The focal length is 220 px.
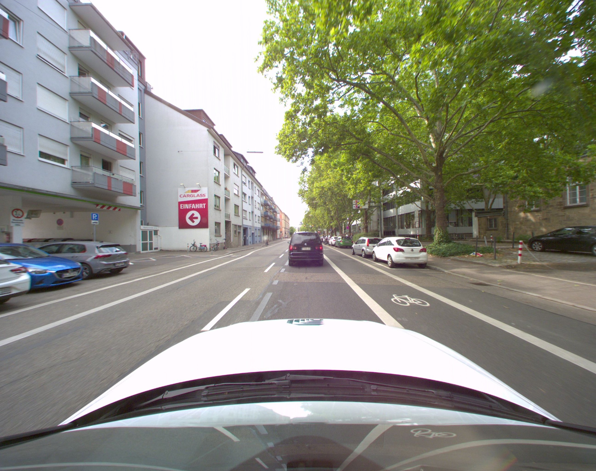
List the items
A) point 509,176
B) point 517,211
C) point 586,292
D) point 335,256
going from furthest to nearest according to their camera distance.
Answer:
point 517,211 > point 509,176 > point 335,256 > point 586,292

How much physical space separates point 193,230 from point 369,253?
17.1m

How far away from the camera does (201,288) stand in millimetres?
6595

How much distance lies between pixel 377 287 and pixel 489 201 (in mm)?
35733

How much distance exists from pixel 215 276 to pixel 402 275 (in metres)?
7.26

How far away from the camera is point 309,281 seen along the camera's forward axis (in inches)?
286

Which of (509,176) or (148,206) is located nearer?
(509,176)

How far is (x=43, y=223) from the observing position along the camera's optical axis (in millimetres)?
19312

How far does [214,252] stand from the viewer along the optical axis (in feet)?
70.9

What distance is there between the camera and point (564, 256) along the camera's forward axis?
11057 mm

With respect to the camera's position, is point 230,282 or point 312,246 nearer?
point 230,282

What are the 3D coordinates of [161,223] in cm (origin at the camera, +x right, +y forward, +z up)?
(-1400, 2228, 102)

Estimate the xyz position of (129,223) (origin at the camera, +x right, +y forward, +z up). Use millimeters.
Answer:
(-14915, 19231, 890)

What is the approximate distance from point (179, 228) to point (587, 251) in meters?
28.5

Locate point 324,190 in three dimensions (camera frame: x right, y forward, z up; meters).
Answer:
(2.90, 29.47, 5.73)

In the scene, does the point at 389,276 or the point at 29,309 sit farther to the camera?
the point at 389,276

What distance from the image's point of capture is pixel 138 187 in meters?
19.6

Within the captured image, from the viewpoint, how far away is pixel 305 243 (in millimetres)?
10369

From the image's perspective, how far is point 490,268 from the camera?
9.12m

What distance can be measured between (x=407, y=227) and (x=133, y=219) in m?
44.4

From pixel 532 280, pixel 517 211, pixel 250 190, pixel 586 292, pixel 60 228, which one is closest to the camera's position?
pixel 586 292

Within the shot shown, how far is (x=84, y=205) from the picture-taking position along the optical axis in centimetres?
1546

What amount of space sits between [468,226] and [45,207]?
2086 inches
